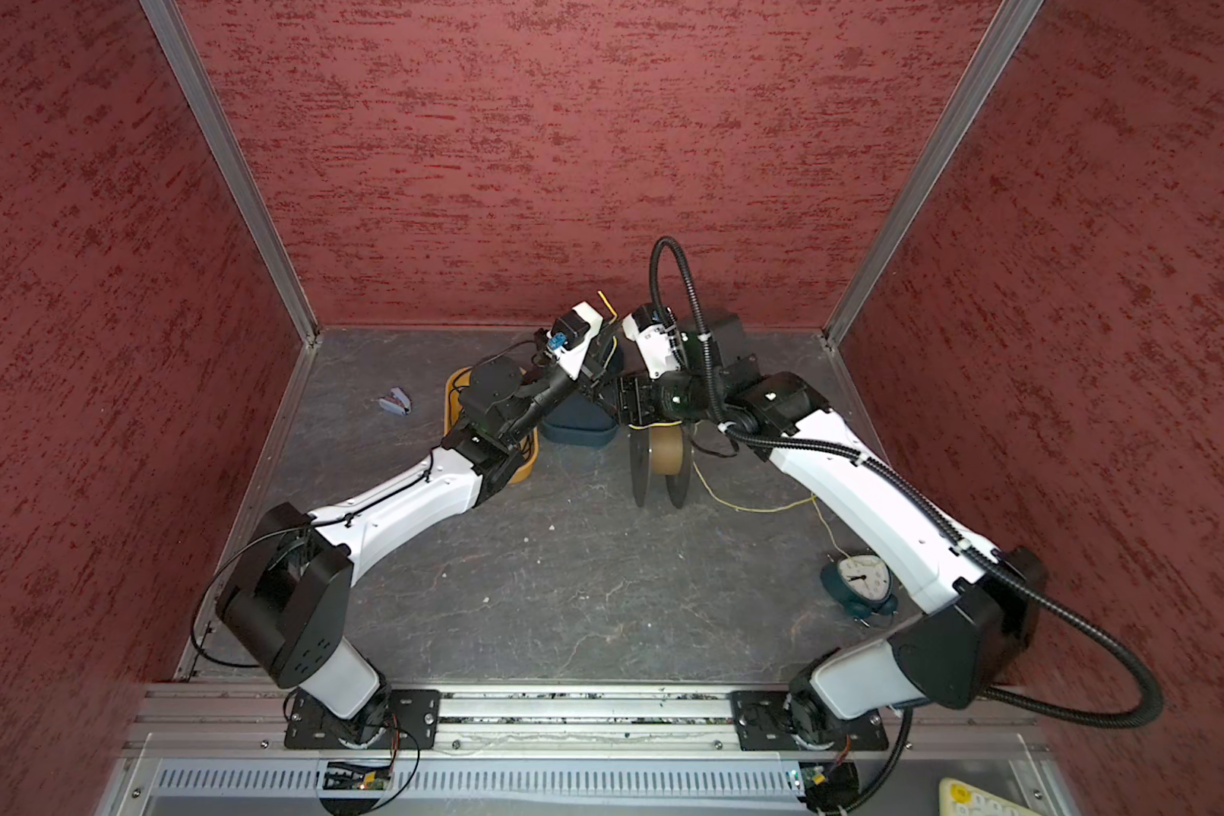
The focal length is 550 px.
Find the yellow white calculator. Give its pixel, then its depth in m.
(967, 813), 0.677 m
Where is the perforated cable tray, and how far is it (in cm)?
(300, 783), 72.2 cm
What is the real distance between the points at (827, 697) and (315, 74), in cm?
110.3
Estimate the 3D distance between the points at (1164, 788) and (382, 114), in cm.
132.2
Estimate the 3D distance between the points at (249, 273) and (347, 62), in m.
0.439
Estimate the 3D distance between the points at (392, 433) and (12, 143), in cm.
66.1
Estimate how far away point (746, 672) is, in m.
0.805
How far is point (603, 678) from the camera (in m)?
0.802
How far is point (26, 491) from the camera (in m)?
0.596
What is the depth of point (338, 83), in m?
0.860
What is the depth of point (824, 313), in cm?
123.0
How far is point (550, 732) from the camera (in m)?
0.754
